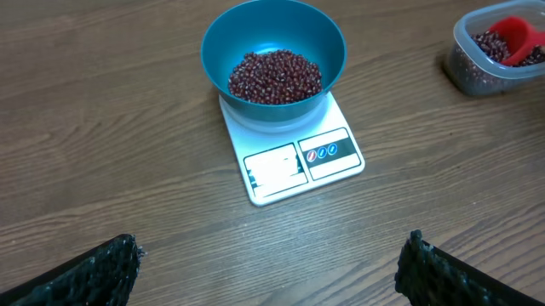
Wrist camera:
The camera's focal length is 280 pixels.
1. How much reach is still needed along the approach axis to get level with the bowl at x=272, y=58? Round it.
About 33 centimetres
